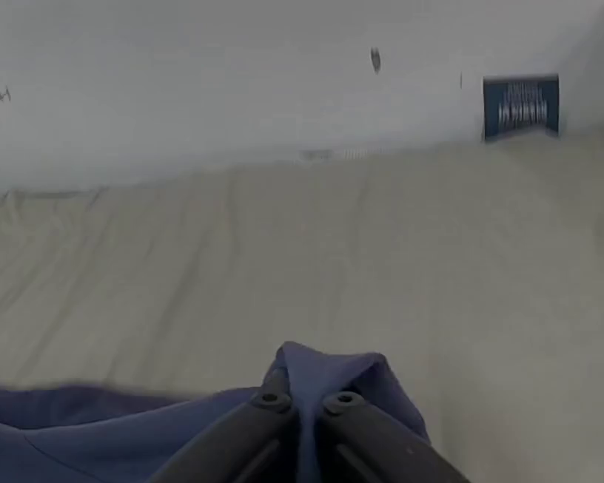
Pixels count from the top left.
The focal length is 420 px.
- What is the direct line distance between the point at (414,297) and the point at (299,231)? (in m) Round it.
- Best guess: 0.21m.
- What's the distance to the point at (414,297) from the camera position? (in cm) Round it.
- The camera is 43cm from the point at (414,297).
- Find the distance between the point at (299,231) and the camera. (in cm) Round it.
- Estimated at 59cm.
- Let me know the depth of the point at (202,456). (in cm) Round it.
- Somewhere near 7cm.
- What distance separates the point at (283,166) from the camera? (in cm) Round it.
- It's roughly 81cm from the lens.
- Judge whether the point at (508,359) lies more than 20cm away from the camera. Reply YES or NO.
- YES
